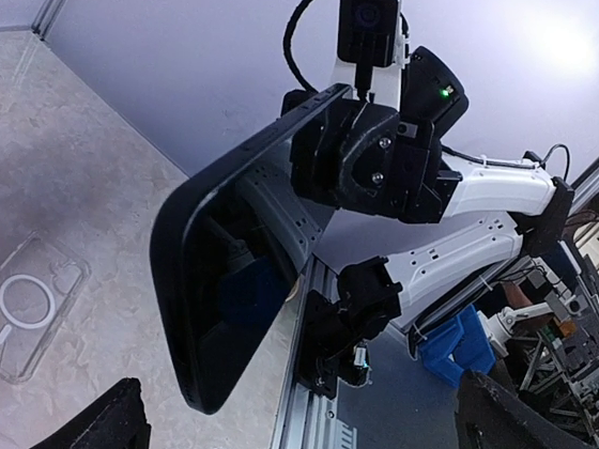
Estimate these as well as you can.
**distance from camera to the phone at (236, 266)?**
0.089 meters

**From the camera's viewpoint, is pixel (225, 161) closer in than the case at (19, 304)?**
Yes

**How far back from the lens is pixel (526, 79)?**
0.543 meters

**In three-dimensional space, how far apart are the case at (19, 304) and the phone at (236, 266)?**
0.292 meters

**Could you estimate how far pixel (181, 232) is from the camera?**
0.064 meters

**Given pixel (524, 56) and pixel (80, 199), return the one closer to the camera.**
Pixel (80, 199)

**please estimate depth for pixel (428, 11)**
0.523 meters

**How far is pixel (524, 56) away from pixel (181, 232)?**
0.682 meters

